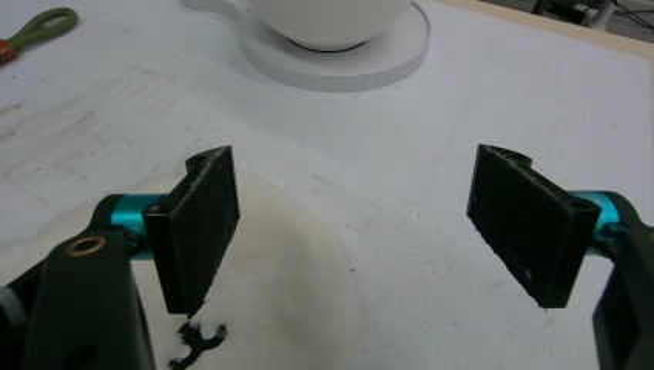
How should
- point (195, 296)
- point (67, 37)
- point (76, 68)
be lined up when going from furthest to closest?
point (67, 37) → point (76, 68) → point (195, 296)

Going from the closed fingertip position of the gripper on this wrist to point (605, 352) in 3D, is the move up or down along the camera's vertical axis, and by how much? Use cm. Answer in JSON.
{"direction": "down", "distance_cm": 2.7}

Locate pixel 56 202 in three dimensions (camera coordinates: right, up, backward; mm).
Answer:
(-155, -10, -191)

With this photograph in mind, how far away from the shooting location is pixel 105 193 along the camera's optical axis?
0.195m

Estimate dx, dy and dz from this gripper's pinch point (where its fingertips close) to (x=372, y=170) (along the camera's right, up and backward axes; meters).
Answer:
(0.020, 0.015, -0.097)

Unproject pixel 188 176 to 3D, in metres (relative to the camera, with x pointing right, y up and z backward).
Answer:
(-0.037, 0.002, -0.089)

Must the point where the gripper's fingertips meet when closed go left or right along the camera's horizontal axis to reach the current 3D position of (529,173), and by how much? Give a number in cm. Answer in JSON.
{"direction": "right", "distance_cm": 4.4}

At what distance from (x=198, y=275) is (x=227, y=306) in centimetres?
8.4

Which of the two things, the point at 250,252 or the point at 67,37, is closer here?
the point at 250,252

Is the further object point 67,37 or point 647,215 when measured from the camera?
point 67,37

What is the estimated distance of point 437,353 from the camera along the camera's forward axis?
0.146 m

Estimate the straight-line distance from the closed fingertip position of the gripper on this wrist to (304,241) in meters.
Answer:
0.073

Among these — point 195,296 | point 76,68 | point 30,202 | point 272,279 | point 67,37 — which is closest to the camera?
point 195,296

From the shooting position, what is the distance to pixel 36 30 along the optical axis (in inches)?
11.57

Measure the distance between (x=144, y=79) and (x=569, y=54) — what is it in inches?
14.14

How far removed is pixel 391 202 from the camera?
0.194 m

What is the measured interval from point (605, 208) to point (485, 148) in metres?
0.034

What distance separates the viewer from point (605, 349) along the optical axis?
0.215 ft

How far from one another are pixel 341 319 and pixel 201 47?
0.254m

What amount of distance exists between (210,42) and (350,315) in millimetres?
258

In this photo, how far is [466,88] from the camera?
260 mm

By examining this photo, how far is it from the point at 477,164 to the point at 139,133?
8.35 inches

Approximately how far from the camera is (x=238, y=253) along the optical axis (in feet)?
0.570

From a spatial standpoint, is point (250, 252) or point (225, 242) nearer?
point (225, 242)

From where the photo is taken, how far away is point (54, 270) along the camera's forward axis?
6.1cm

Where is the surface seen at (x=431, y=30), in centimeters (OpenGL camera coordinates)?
(9.0, 13.3, -28.8)

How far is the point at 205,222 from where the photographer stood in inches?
3.47
